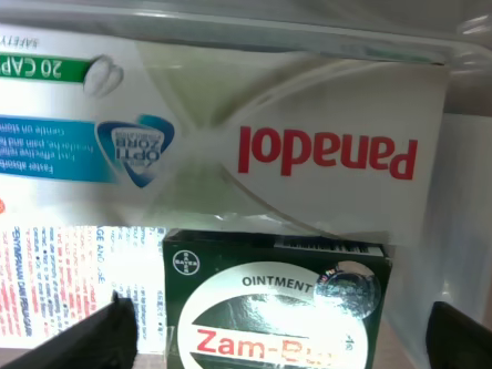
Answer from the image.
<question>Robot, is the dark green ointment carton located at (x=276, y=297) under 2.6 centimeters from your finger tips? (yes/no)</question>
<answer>yes</answer>
